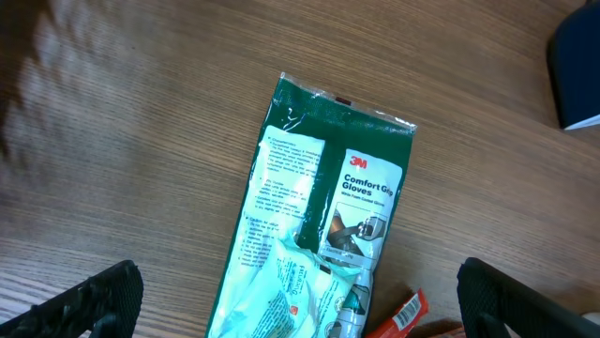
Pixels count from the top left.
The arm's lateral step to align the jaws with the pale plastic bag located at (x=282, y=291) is 13mm left.
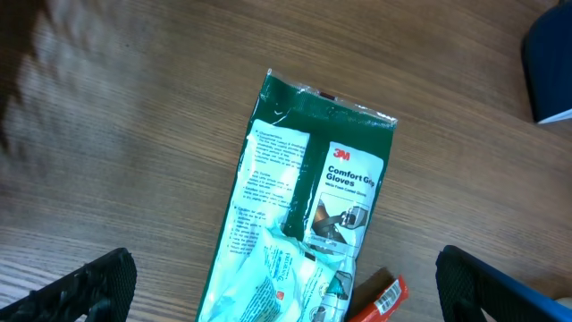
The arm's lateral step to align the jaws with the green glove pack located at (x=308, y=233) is 19mm right.
